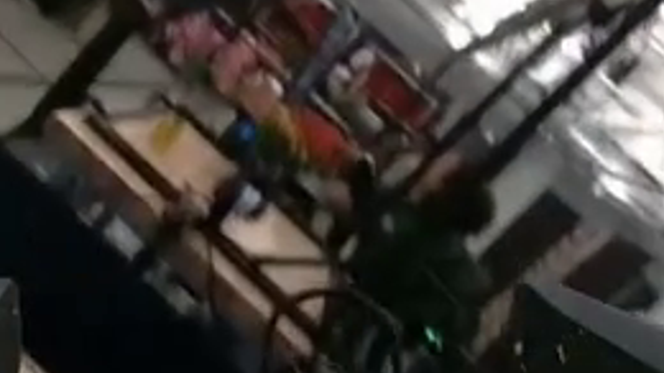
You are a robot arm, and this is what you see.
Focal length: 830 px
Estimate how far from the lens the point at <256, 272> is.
189.3 cm
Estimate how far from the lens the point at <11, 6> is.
523.3 cm
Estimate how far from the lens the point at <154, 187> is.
184.0 cm
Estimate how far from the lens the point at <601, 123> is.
519.8 cm
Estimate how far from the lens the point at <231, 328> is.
178.8 cm
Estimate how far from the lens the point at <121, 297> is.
175.3 cm
